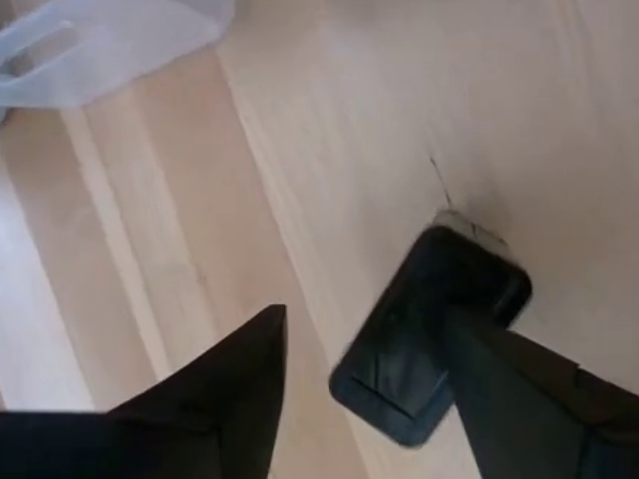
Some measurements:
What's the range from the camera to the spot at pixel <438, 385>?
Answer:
About 12.4 centimetres from the camera.
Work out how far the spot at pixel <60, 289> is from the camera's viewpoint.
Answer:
The camera is 25.5 centimetres from the spot at pixel <60, 289>.
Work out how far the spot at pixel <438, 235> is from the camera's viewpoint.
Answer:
12.2 centimetres, roughly.
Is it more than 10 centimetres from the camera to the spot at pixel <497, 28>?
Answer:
Yes.
